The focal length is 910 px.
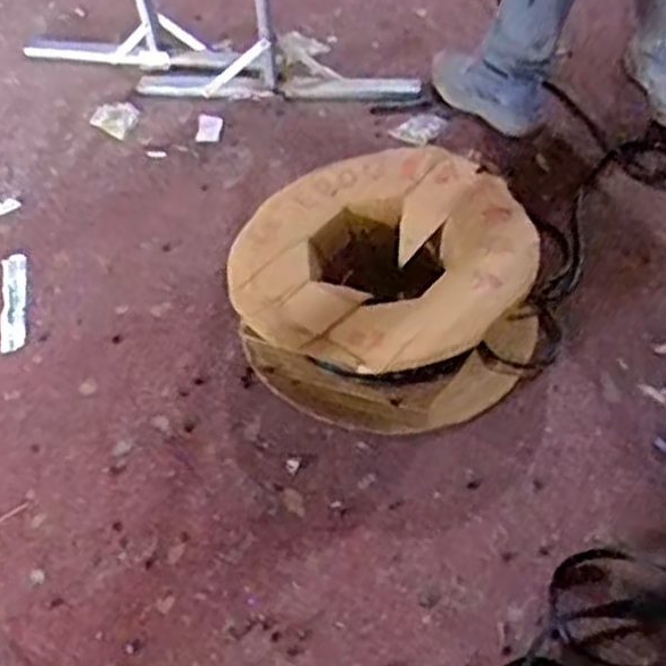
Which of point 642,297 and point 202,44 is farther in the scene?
point 202,44

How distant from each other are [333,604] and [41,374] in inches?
25.68

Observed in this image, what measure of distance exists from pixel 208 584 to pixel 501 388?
1.847ft

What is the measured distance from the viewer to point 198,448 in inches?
56.60

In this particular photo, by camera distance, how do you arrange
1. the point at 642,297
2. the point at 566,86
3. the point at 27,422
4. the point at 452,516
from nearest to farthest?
the point at 452,516 < the point at 27,422 < the point at 642,297 < the point at 566,86

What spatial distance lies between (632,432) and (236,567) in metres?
0.658

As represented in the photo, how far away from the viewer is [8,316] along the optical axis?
1642 mm

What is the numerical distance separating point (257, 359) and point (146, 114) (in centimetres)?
90.7

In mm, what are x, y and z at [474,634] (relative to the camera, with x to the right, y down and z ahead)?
(190, 404, 1203)

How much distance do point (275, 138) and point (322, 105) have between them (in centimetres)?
14.3

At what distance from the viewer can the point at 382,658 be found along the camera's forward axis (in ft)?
3.915

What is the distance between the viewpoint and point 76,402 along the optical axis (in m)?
1.487

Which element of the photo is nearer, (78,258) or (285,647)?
(285,647)

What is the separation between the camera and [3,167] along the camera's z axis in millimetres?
1966

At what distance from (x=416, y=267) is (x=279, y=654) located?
30.78 inches

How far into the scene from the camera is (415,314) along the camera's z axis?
136.1 cm

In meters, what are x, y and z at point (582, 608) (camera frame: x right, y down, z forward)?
(0.340, 0.375, 1.223)

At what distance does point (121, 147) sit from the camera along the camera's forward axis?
6.474ft

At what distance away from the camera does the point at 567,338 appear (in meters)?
1.557

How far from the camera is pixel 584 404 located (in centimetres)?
146.8

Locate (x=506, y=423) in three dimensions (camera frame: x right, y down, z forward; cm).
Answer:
(27.4, 14.3, 144.0)

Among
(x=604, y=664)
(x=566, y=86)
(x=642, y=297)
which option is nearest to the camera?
(x=604, y=664)
